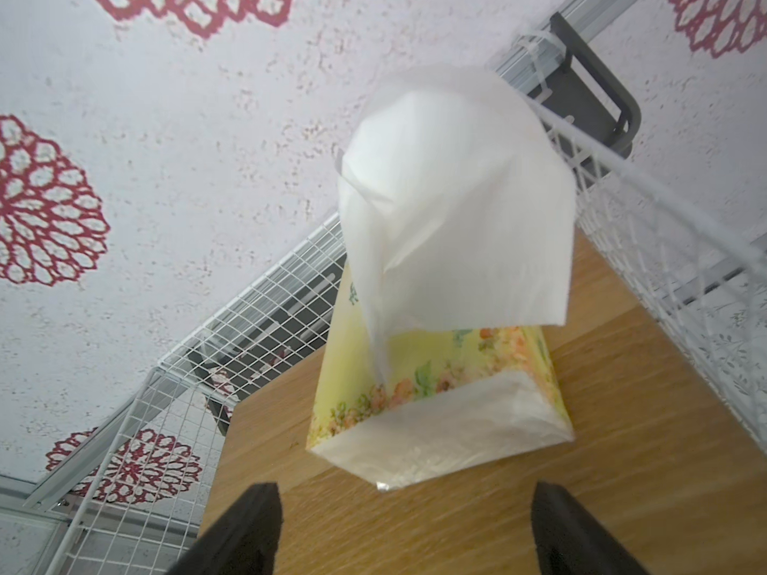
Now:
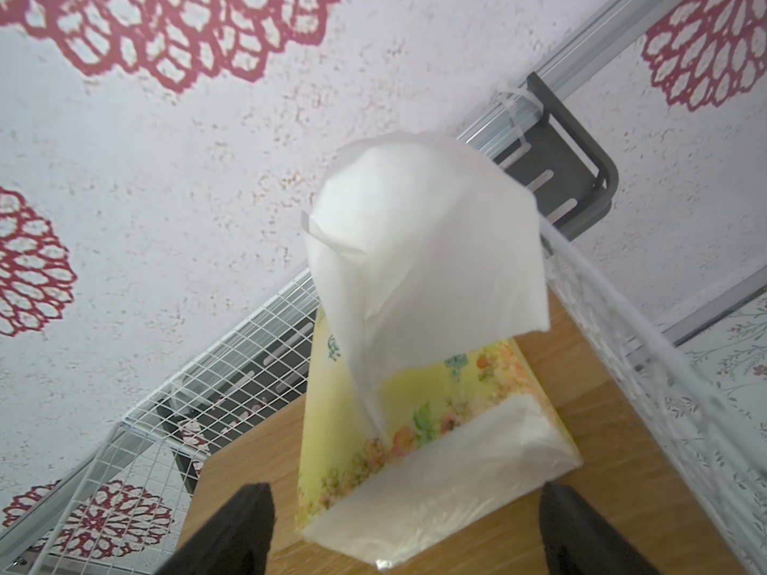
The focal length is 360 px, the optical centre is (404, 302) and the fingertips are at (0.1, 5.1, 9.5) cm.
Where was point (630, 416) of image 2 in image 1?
[657, 336]
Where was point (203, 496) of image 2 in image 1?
[234, 439]
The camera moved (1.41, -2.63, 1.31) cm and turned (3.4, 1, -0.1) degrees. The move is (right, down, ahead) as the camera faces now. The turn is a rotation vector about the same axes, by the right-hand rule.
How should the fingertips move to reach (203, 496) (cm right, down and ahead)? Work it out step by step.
In image 1: (234, 439)
Lens distortion: small, but non-square pixels can throw off triangulation
Depth by eye ≈ 27.1 cm
Right of the camera ≈ -15.2 cm
Down from the camera ≈ 13.7 cm
Offset = (right, down, depth) − fingertips = (-15.2, 13.7, 27.1) − (0.1, 5.1, 9.5) = (-15.3, 8.6, 17.6) cm
Between the fingers? no
